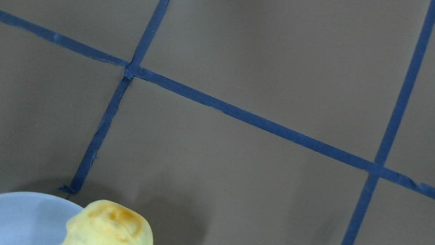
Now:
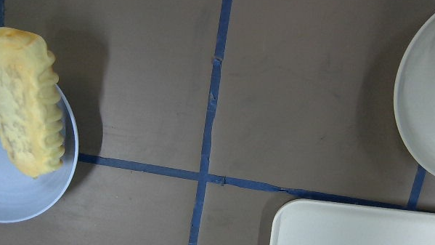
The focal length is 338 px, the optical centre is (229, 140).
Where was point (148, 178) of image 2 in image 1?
out of view
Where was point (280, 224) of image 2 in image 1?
out of view
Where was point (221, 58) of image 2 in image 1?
out of view
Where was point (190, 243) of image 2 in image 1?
out of view
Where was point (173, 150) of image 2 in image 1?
out of view
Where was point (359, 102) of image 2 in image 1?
out of view
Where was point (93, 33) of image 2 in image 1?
[194, 212]
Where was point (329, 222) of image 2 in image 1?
out of view
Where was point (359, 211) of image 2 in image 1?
out of view
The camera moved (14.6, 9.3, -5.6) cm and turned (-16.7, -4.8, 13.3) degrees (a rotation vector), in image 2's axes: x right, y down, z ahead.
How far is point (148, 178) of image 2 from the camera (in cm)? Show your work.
Match in image 1: out of view, so can't triangulate
Depth by eye ≈ 39.0 cm
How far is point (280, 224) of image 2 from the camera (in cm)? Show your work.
Match in image 1: out of view, so can't triangulate
Depth by eye ≈ 38.7 cm
